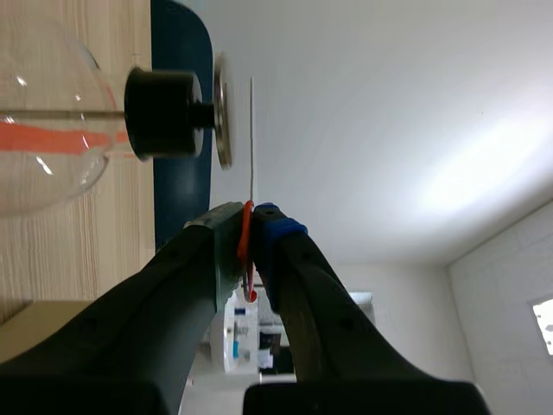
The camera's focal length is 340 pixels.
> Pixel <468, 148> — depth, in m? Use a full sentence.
Pixel <468, 148> sits 1.439 metres from the camera.
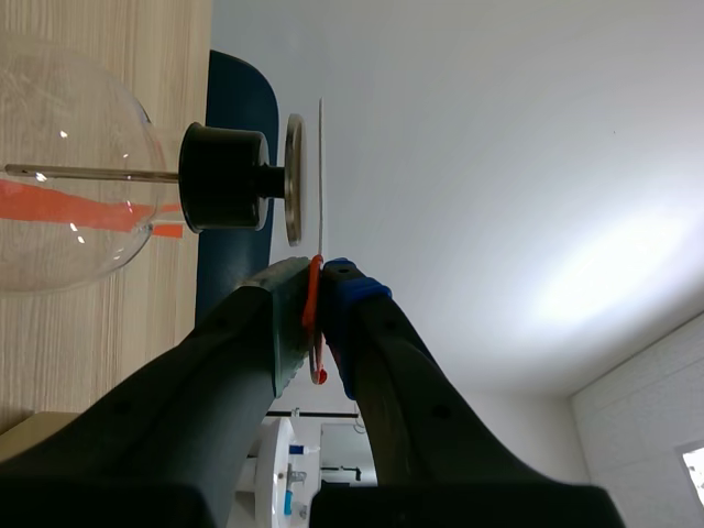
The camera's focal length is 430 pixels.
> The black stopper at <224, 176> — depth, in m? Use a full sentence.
The black stopper at <224, 176> sits 0.135 metres from the camera.
